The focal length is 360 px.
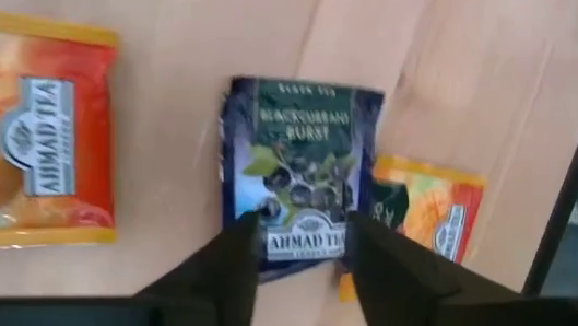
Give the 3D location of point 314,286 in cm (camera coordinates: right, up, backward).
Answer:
(1.1, -5.3, -15.3)

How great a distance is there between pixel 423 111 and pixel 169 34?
11.2cm

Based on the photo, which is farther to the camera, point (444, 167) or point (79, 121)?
point (444, 167)

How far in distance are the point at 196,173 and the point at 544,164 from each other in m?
0.204

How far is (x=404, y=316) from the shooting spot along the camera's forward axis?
0.232 ft

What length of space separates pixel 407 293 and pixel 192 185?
0.078m

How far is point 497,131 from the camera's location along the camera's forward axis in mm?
187

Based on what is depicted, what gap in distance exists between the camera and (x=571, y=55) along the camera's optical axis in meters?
0.203

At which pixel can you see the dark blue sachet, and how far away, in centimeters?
[302, 175], 12.3 centimeters

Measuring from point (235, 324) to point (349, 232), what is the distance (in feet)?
0.150

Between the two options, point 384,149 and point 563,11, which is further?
point 563,11

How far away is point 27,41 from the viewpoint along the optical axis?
90 millimetres

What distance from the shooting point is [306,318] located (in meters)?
0.154

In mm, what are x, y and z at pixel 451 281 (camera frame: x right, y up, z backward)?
(29, -21, -65)

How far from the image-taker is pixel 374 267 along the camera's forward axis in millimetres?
84

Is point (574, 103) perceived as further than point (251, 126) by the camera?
Yes

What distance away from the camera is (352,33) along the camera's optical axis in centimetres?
13.7

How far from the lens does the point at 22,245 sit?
0.097m
